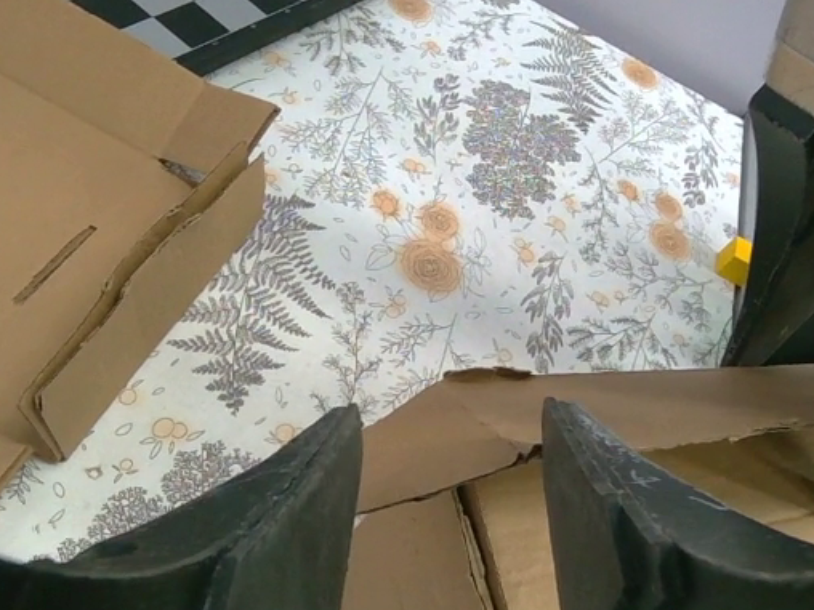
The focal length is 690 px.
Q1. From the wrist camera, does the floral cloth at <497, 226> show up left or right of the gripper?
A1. Right.

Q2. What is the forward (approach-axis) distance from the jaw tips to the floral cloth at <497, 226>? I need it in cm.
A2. Approx. 29.8 cm.

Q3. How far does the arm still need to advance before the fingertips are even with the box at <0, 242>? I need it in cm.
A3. Approx. 18.1 cm.

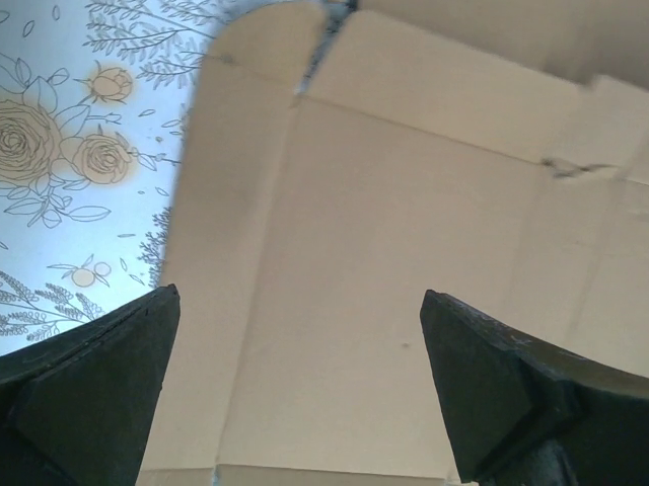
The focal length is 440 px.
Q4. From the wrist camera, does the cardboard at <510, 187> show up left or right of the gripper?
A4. Right.

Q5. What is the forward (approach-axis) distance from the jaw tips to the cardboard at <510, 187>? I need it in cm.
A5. Approx. 15.4 cm.

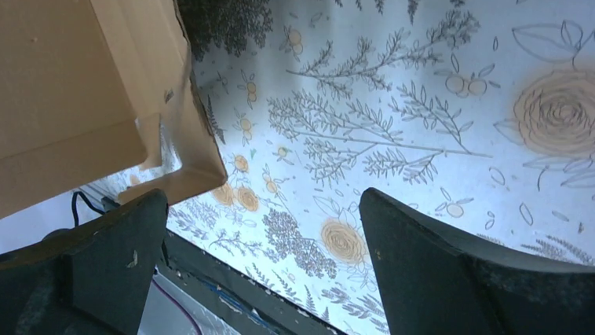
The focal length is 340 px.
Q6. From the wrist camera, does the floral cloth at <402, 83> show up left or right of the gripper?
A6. Right.

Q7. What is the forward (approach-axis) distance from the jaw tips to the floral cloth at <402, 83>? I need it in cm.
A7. Approx. 7.3 cm.

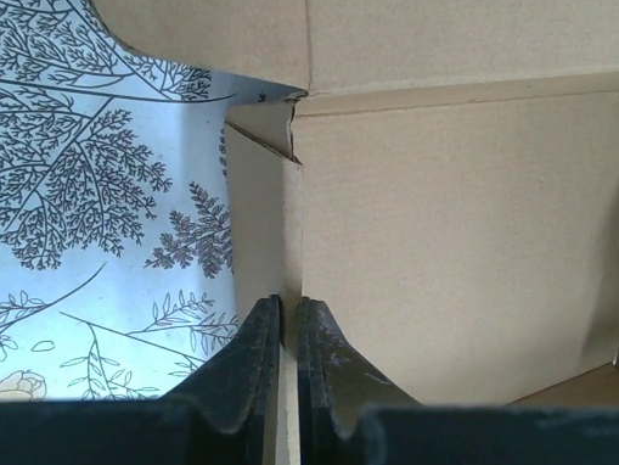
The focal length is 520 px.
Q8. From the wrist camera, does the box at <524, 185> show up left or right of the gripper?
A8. Right.

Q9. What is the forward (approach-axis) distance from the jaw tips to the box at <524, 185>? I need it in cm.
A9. Approx. 9.9 cm.

